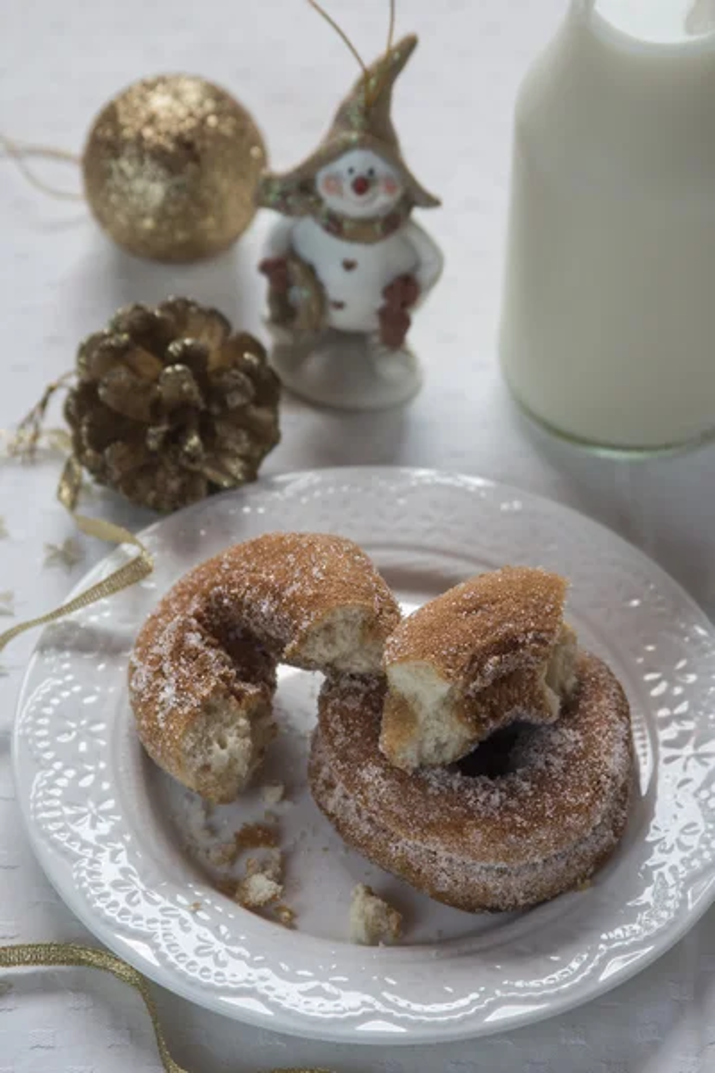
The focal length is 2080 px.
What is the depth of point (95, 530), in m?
0.53
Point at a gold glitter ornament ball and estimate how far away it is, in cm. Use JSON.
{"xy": [174, 168], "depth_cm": 58.0}
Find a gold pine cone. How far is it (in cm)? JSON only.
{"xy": [172, 405], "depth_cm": 52.8}
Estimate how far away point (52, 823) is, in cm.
46.7
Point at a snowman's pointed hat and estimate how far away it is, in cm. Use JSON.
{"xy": [353, 135], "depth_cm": 52.4}
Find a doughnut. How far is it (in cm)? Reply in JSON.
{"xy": [481, 811], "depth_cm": 45.5}
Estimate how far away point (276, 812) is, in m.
0.48
